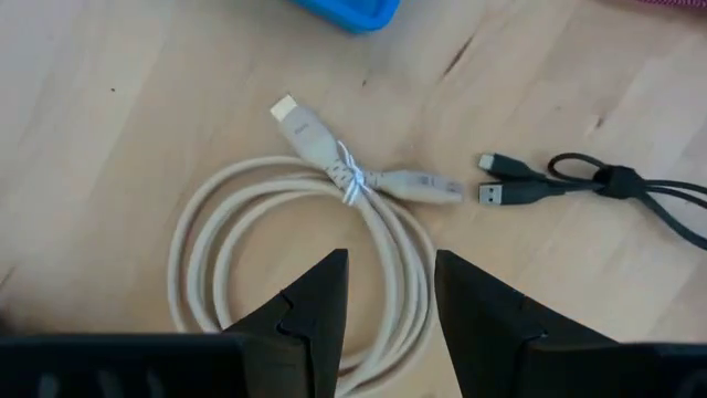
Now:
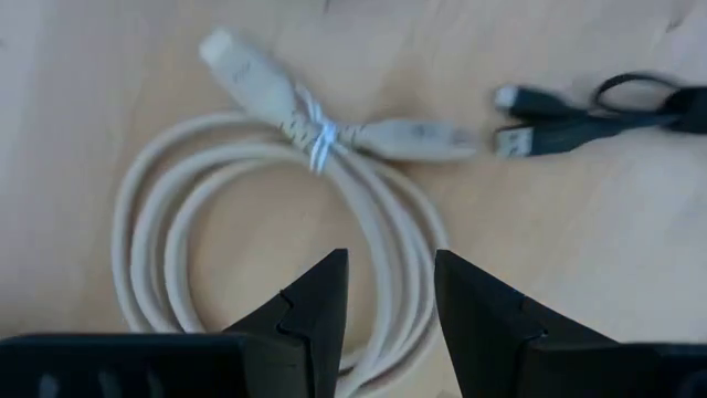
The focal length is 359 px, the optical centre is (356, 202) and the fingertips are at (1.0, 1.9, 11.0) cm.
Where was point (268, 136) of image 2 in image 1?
[314, 175]
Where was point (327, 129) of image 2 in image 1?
[358, 174]
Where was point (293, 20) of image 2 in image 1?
[338, 92]
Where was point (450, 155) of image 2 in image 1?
[445, 199]
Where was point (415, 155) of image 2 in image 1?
[420, 197]
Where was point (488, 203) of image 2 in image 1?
[471, 239]
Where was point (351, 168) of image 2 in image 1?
[373, 204]
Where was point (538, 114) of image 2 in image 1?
[508, 175]
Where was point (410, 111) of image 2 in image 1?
[417, 165]
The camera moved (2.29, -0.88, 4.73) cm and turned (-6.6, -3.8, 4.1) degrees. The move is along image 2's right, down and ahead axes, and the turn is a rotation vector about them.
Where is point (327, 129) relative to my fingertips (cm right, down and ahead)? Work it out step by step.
Match in image 1: (358, 174)
Lens distortion: small
Corrected for the turn = (358, 174) rotated by (6.6, 3.8, -4.1) degrees = (379, 131)
Disparity in x = 379 - 327 = 52 px
Pixels from centre = 379 - 356 = 23 px
Depth = (focal length × move right - pixels from centre × move ahead) / disparity = (359 × 2.29 - 23 × 4.73) / 52 = (822.11 - 108.79) / 52 = 713.32 / 52 = 13.7 cm
Right of the camera = (x - centre x) × depth / focal length = (327 - 356) × 13.7 / 359 = -1.1 cm
Down from the camera = (y - centre y) × depth / focal length = (129 - 202) × 13.7 / 359 = -2.8 cm
From the fingertips = (right, down, depth) - fingertips = (-1.1, -2.8, 13.7) - (1.0, 1.9, 11.0) = (-2.1, -4.7, 2.7) cm
Would the fingertips close on that exact spot? no
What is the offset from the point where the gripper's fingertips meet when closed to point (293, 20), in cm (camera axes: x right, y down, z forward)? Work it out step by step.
Match in image 1: (338, 92)
Lens distortion: small
Corrected for the turn = (338, 92) rotated by (6.6, 3.8, -4.1) degrees = (352, 46)
Disparity in x = 352 - 293 = 59 px
Pixels from centre = 352 - 356 = -4 px
Depth = (focal length × move right - pixels from centre × move ahead) / disparity = (359 × 2.29 - (-4) × 4.73) / 59 = (822.11 - (-18.92)) / 59 = 841.03 / 59 = 14.3 cm
Right of the camera = (x - centre x) × depth / focal length = (293 - 356) × 14.3 / 359 = -2.5 cm
Down from the camera = (y - centre y) × depth / focal length = (20 - 202) × 14.3 / 359 = -7.2 cm
From the fingertips = (right, down, depth) - fingertips = (-2.5, -7.2, 14.3) - (1.0, 1.9, 11.0) = (-3.5, -9.1, 3.3) cm
Would the fingertips close on that exact spot? no
